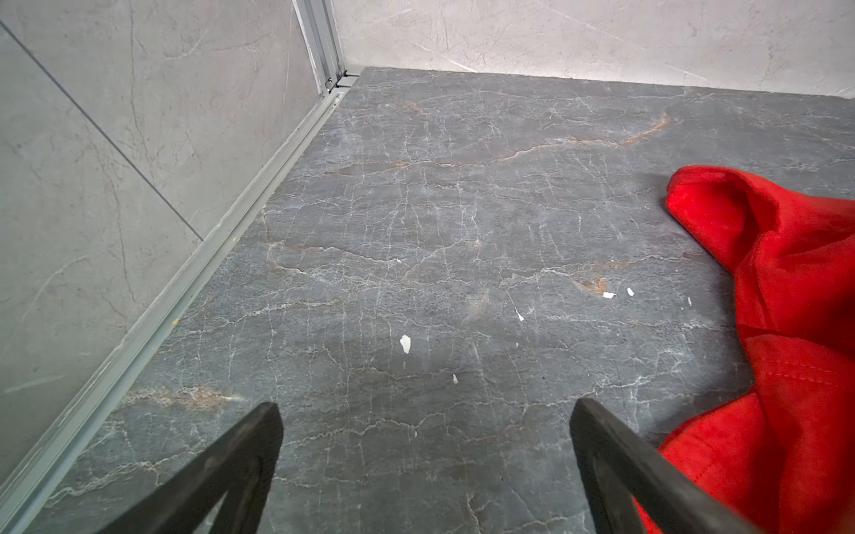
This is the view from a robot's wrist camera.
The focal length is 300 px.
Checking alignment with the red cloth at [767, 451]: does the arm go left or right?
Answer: Right, judging by the image.
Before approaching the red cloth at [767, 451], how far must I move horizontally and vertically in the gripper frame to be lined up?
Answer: You'd move 0.151 m to the right and 0.045 m down.
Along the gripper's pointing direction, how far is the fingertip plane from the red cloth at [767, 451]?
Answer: Approx. 0.019 m.
